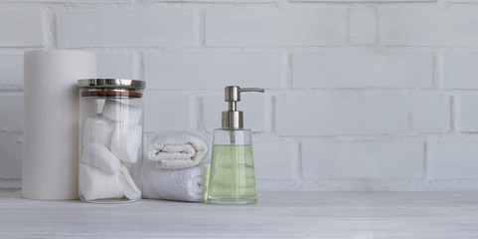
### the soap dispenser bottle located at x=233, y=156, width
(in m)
0.064 metres or so.

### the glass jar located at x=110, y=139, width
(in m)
0.099 metres or so.

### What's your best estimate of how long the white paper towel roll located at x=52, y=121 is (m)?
I make the white paper towel roll located at x=52, y=121 about 0.236 metres.

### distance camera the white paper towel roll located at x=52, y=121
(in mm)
The camera is 1227 millimetres from the white paper towel roll located at x=52, y=121.

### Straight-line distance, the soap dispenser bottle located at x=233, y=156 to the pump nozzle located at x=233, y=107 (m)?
Approximately 0.081 metres.

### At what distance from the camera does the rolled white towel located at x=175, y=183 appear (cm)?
Its depth is about 122.6 centimetres.

